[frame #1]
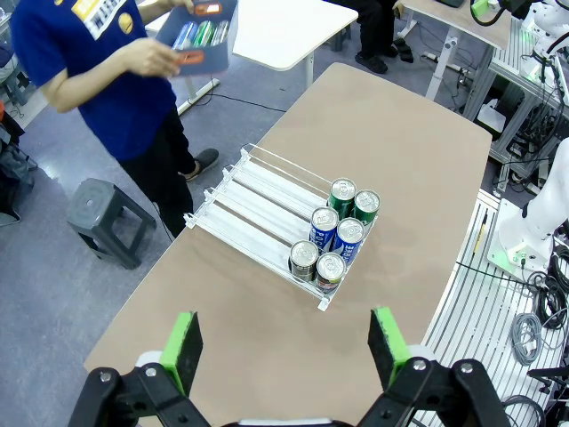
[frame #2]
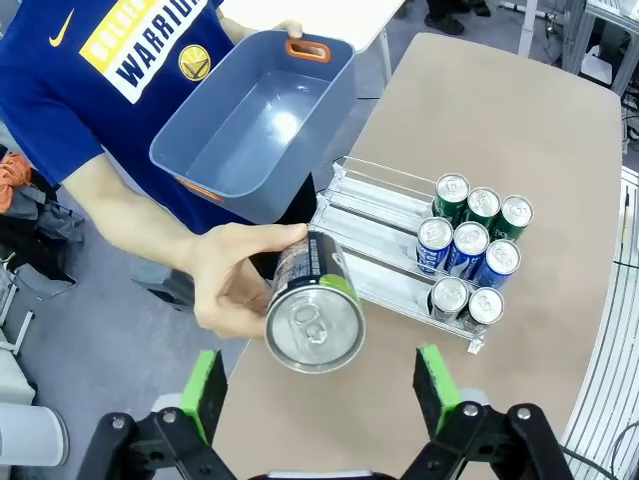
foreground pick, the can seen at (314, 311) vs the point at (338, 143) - The can seen at (314, 311).
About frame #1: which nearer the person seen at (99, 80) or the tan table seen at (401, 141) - The person.
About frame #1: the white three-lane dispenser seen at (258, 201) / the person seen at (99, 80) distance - 19 inches.
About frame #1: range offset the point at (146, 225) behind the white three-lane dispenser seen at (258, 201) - 36 inches.
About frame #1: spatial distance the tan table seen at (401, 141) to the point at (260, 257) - 20 inches.
